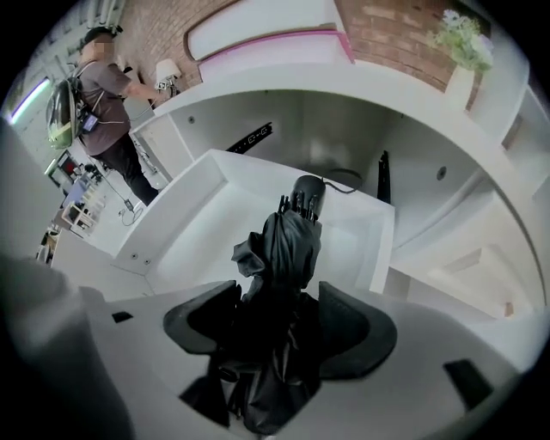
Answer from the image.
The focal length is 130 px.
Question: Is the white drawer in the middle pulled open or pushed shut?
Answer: The white drawer is pulled open.

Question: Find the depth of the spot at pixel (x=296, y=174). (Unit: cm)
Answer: approx. 16.1 cm

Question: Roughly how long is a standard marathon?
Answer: About 42 kilometres

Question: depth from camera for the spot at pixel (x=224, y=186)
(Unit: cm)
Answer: approx. 27.0 cm

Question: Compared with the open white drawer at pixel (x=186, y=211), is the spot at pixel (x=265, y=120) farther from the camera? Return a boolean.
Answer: true

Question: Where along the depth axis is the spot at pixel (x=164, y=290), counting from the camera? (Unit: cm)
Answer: approx. 18.2 cm

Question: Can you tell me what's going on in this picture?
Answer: A gripper holds a folded black umbrella over a white drawer, while a person wearing a backpack stands near a lamp in the background.

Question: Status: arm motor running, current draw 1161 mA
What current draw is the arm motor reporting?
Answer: The arm motor is reporting a current draw of 1161 mA.

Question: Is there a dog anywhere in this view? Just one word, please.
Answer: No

